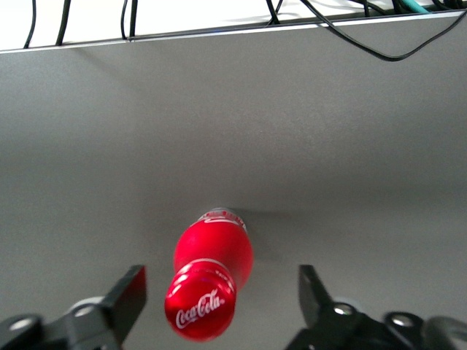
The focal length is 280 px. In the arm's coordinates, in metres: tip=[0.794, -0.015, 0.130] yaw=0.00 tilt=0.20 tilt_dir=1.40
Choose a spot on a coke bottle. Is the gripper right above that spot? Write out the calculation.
Coke bottle: at (209, 281)
Spot straight below the gripper: (219, 271)
Gap right in the picture: about -0.001 m
Gap up in the picture: about 0.009 m (measured in the arm's xy plane; from this camera angle, the point appears below the landing spot)
Picture right, in the arm's axes = (cos(yaw), sin(yaw)) = (cos(0.00), sin(0.00)) = (1.000, 0.000)
Picture up, in the arm's axes = (-sin(yaw), cos(yaw)) = (0.000, 1.000)
Move = gap right * picture right + gap up * picture up = -0.001 * (1.000, 0.000) + 0.009 * (0.000, 1.000) = (-0.001, 0.009) m
New position = tip + move = (0.794, -0.015) + (-0.001, 0.009) = (0.793, -0.006) m
Distance to move = sqrt((-0.001)^2 + 0.009^2) = 0.009 m
Lined up (within 0.02 m)? 0.009 < 0.02, so yes
